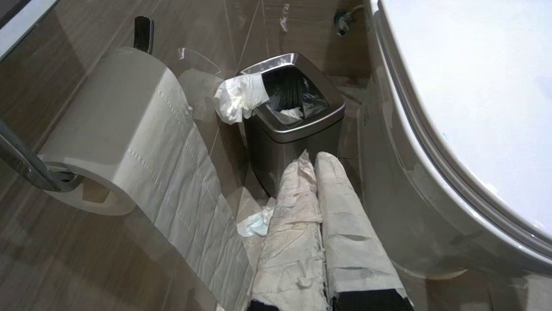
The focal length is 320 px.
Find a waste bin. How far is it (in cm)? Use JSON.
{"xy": [282, 135], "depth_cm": 65.5}
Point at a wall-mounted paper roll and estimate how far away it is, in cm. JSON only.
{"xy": [125, 139], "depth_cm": 20.7}
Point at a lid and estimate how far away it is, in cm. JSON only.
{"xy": [495, 61], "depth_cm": 45.7}
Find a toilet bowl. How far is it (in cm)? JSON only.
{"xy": [479, 121], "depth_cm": 40.8}
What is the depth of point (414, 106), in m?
0.450
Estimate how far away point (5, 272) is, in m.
0.230
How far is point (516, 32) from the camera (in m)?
0.483
